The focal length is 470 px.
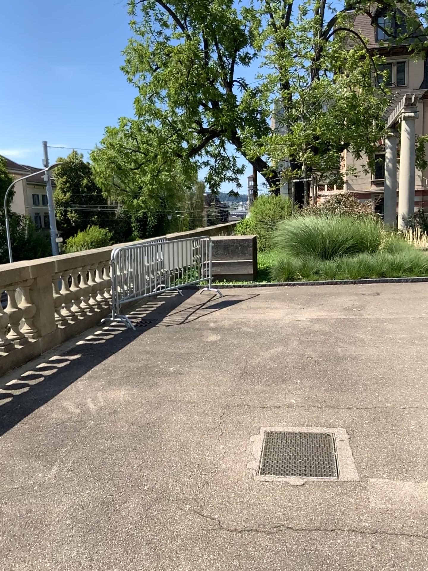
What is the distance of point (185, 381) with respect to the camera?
14.3 feet

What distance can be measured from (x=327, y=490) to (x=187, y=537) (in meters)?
0.79

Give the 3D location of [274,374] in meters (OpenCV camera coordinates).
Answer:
(0.56, 0.88, 4.36)

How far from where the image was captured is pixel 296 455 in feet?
9.47

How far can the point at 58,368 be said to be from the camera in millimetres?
4961

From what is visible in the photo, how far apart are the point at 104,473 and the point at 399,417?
1989 millimetres

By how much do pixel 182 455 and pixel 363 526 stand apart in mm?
1189

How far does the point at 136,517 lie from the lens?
94.8 inches

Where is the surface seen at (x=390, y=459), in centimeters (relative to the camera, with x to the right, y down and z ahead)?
(103, 104, 275)

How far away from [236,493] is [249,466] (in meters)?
0.27

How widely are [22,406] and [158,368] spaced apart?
1.35 m

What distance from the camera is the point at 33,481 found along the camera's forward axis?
283 centimetres

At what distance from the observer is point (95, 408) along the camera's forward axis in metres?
3.87

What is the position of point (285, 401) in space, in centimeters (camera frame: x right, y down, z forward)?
(56, 95, 370)

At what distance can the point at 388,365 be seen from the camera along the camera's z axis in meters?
4.32

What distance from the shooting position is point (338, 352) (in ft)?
15.9

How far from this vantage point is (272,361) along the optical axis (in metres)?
4.77
